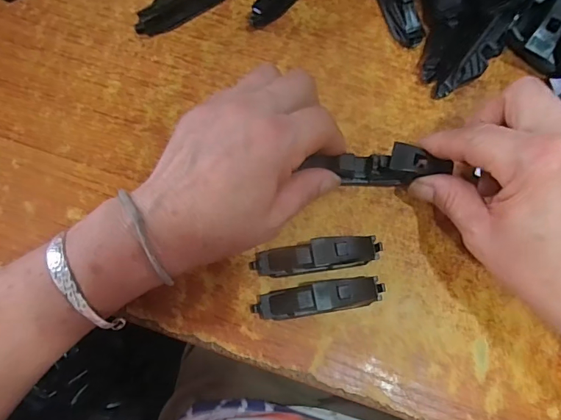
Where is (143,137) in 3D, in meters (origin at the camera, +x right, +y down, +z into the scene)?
(-0.096, -0.048, 0.307)

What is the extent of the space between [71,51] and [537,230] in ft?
1.048

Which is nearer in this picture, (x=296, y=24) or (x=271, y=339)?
(x=271, y=339)

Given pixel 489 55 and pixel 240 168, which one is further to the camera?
pixel 489 55

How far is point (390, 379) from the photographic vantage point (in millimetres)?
264

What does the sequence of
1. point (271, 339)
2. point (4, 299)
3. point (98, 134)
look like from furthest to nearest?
1. point (98, 134)
2. point (271, 339)
3. point (4, 299)

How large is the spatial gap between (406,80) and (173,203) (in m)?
0.194

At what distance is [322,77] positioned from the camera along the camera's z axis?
324mm

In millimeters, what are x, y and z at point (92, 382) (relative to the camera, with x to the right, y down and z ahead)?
(-275, 252, 588)

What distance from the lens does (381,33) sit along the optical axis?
0.335m

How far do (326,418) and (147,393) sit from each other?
1.180 ft

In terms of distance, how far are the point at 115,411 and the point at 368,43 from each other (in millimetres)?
582

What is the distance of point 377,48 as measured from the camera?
0.332m

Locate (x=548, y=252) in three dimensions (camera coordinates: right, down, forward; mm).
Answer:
(129, 22, 213)

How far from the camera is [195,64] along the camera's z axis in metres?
0.326

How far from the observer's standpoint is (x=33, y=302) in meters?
0.213

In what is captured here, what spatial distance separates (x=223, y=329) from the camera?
27.0 cm

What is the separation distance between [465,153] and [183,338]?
0.201 metres

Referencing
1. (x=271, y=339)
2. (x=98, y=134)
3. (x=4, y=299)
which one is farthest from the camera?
(x=98, y=134)

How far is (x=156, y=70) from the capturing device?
0.323 m

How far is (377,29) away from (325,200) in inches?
5.26

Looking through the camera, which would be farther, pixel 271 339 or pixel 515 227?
pixel 271 339

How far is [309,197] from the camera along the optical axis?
273 mm
